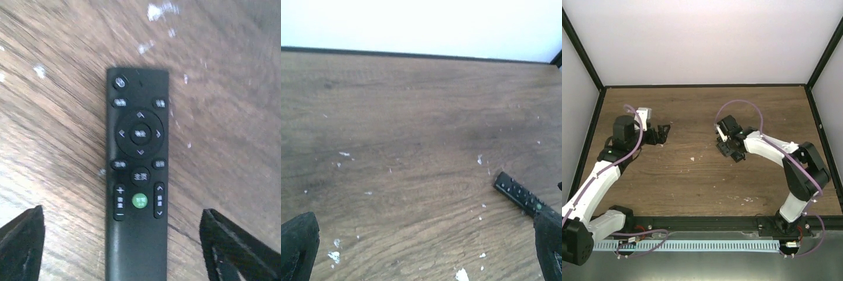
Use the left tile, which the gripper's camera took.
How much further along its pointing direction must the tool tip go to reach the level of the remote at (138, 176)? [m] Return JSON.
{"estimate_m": 0.042}
